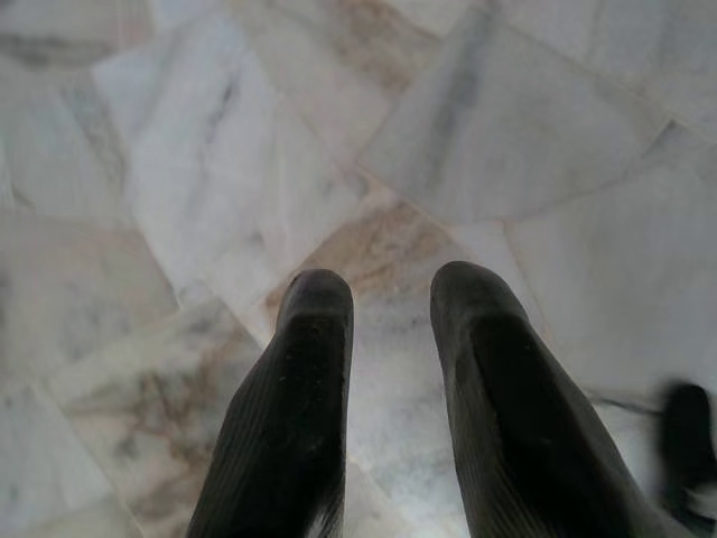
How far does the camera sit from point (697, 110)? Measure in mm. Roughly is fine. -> 642
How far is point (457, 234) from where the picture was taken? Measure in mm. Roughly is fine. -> 655
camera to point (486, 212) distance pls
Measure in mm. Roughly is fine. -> 654
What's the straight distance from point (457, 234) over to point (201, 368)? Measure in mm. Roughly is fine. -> 429
